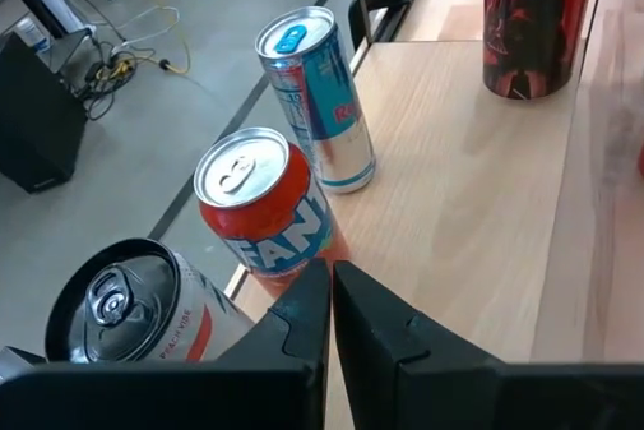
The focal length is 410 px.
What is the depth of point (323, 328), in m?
0.067
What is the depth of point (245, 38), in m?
2.359
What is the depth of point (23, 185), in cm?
207.9
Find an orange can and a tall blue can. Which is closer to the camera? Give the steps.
Orange can: at (263, 200), depth: about 20.0 cm
Tall blue can: at (320, 98), depth: about 26.6 cm
Comparison: 20.0 < 26.6
Answer: orange can
